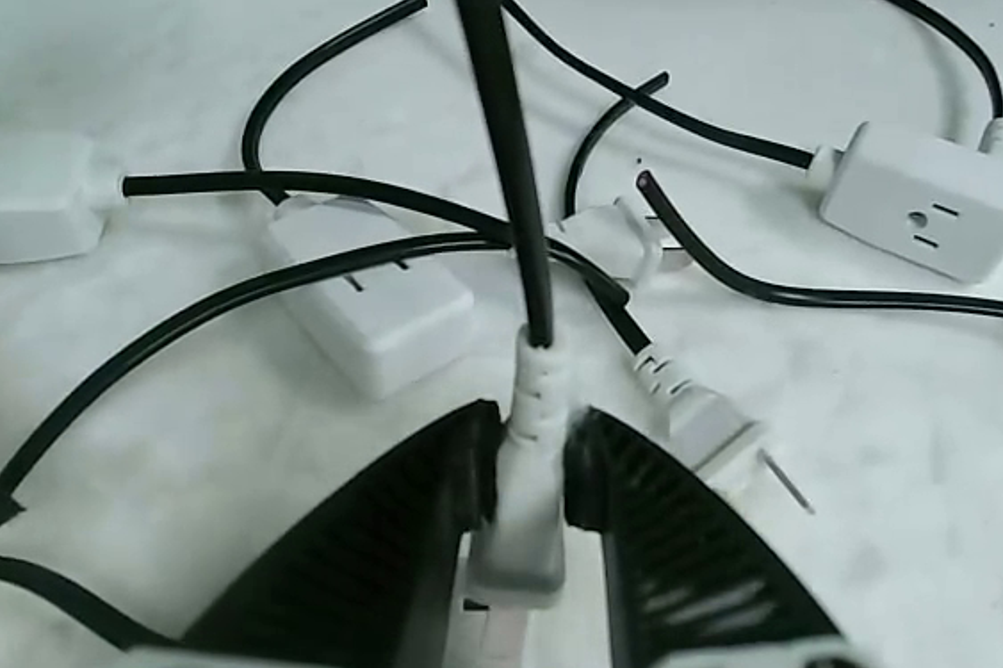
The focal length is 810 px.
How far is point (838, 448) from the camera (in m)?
0.19
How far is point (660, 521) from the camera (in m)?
0.10
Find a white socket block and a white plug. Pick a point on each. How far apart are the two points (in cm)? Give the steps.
White socket block: at (945, 205), depth ≈ 21.0 cm
White plug: at (50, 182), depth ≈ 20.5 cm
Gap in the image plane ≈ 22.8 cm
Depth gap = 21.0 - 20.5 = 0.5 cm
Straight-line distance = sqrt(gap in the image plane^2 + depth gap^2) = sqrt(22.8^2 + 0.5^2) = 22.8 cm
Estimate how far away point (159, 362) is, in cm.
19.6
